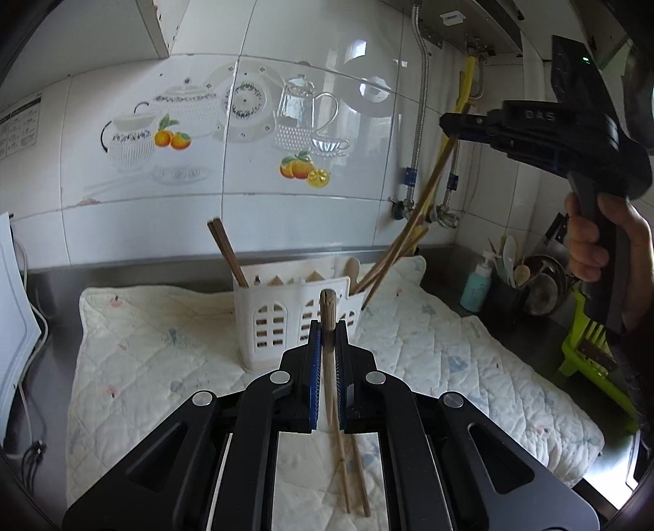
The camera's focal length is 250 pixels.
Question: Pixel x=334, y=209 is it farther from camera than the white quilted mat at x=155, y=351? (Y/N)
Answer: Y

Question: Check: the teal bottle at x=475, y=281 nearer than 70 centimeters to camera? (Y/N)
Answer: Y

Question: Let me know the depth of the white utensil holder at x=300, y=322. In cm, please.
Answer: 32.9 centimeters

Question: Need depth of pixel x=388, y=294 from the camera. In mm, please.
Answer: 592 millimeters

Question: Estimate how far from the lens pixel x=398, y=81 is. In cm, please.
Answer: 43.0 centimeters

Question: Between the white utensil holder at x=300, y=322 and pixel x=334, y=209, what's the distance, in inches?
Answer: 10.2 inches

